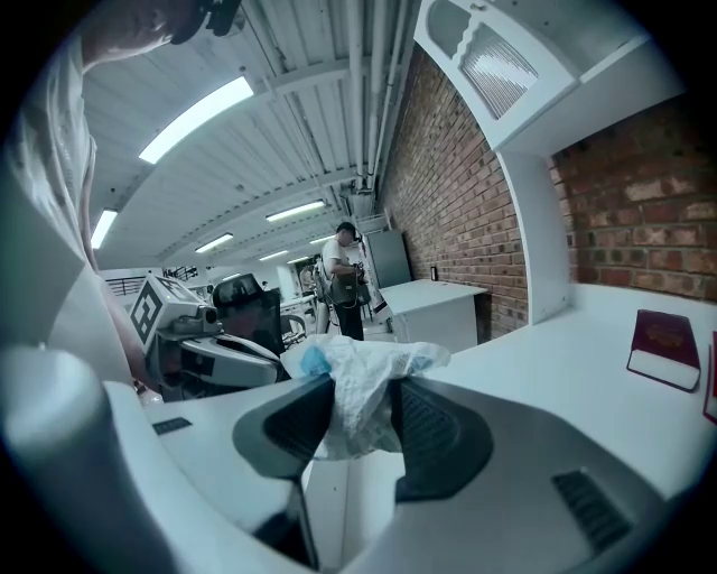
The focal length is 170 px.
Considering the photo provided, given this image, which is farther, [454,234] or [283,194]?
[283,194]

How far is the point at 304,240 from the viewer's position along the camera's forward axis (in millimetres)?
3864

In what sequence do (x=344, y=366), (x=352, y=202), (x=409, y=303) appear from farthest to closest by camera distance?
(x=352, y=202) > (x=409, y=303) > (x=344, y=366)

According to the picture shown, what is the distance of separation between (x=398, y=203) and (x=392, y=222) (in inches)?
24.38

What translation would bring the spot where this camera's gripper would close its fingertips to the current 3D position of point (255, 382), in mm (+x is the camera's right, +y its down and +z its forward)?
(-86, 34, 23)

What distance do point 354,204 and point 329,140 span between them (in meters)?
1.82

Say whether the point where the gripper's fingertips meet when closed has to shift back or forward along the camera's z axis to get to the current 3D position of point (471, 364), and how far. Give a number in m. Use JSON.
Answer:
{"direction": "forward", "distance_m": 0.212}

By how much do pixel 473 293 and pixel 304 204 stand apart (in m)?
3.10

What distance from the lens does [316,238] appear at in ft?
12.70

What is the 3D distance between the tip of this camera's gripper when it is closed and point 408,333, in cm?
92.2

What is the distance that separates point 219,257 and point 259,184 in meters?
2.59

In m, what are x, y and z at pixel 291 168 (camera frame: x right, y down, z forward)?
(-1.069, -1.924, 2.313)

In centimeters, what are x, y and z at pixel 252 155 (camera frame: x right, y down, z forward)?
(-141.5, -178.0, 171.5)

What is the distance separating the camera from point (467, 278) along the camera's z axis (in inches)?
44.18

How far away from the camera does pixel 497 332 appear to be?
2.854 ft

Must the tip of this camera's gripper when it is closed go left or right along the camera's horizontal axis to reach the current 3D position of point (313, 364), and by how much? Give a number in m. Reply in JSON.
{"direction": "left", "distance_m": 0.020}

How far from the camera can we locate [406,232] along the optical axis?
7.604ft

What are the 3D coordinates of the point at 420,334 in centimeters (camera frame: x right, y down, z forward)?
(36.9, 27.7, 94.7)

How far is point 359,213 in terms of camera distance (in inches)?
160.49

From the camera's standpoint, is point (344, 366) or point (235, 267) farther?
point (235, 267)

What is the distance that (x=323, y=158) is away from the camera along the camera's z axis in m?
2.31

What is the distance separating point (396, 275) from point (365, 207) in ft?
7.71

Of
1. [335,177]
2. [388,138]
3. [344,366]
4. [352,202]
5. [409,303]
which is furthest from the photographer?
[352,202]

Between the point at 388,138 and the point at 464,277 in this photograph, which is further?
the point at 388,138

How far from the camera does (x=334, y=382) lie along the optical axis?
8.8 cm

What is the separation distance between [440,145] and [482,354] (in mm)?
1351

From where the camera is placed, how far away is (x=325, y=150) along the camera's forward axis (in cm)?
213.3
